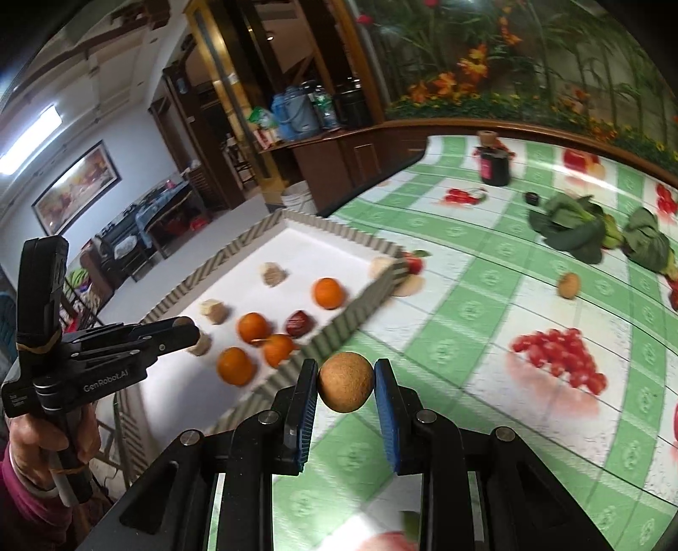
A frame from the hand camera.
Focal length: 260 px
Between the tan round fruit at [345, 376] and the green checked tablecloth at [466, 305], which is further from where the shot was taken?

the green checked tablecloth

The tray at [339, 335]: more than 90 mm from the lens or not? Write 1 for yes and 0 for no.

1

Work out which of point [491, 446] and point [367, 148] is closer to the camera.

point [491, 446]

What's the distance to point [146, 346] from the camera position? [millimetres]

approx. 141 mm

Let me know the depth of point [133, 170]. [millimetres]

approx. 3031 mm

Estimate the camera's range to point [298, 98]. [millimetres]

approx. 1180 mm

